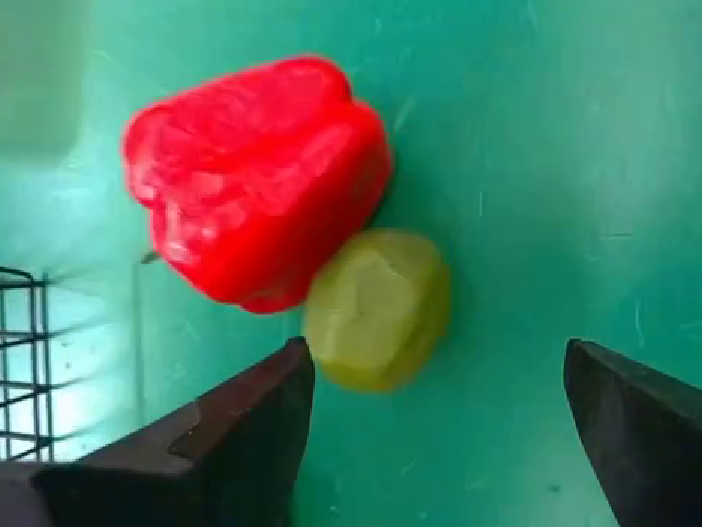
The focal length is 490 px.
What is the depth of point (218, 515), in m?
0.063
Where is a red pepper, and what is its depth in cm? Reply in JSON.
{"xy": [258, 152], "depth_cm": 12.9}
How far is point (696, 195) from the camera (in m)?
0.145
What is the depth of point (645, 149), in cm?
14.8
